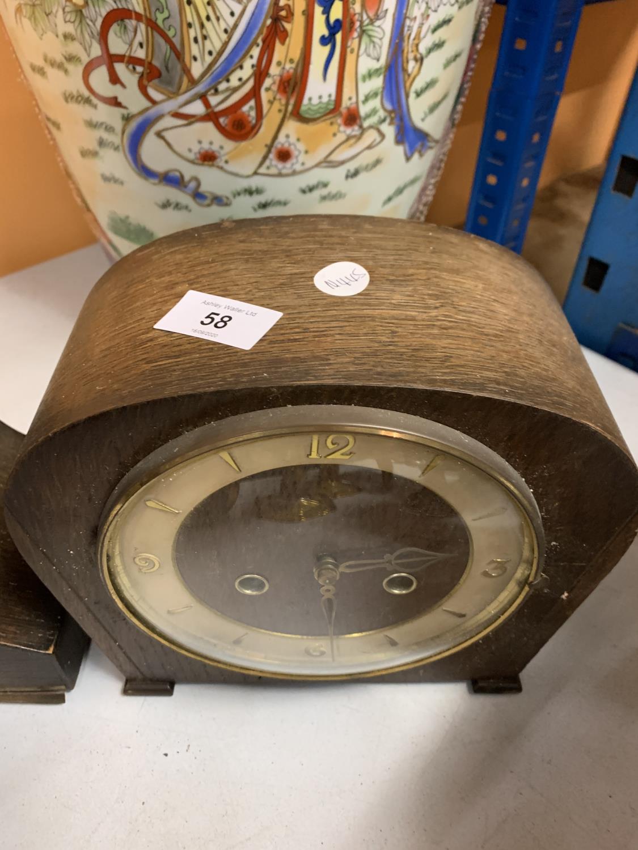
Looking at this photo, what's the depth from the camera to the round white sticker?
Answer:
~0.398 metres
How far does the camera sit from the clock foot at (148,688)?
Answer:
~0.474 metres
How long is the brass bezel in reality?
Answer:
~0.151 metres
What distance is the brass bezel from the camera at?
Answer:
~0.358 metres
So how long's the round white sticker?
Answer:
~0.022 metres
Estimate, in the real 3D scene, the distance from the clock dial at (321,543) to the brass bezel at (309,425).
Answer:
~0.075 metres
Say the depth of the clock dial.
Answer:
~0.414 metres
